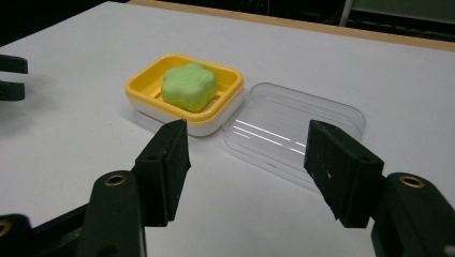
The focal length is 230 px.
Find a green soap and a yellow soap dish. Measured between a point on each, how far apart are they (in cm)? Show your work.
Green soap: pixel (188, 87), depth ≈ 25.2 cm
Yellow soap dish: pixel (220, 107), depth ≈ 24.4 cm
Gap in the image plane ≈ 4.2 cm
Depth gap = 25.2 − 24.4 = 0.8 cm
Straight-line distance = √(gap in the image plane² + depth gap²) = √(4.2² + 0.8²) = 4.3 cm
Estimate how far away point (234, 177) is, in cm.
22.2
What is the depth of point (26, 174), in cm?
24.7
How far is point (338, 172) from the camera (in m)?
0.078
